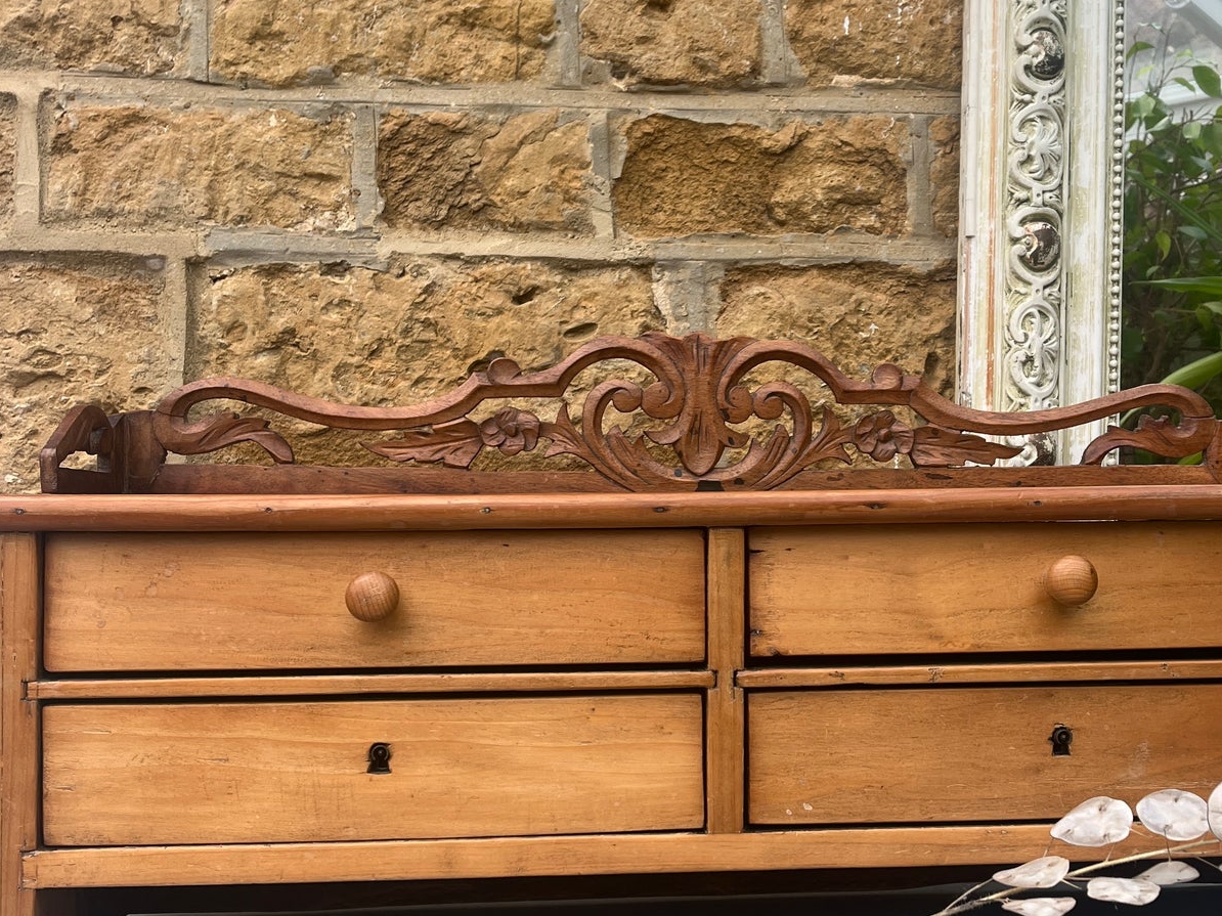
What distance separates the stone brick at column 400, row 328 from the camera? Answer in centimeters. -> about 127 cm
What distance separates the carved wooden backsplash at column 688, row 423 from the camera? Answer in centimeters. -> about 112 cm
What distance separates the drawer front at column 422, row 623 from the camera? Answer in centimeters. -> about 104 cm
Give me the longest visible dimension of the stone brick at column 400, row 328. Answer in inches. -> about 11 in
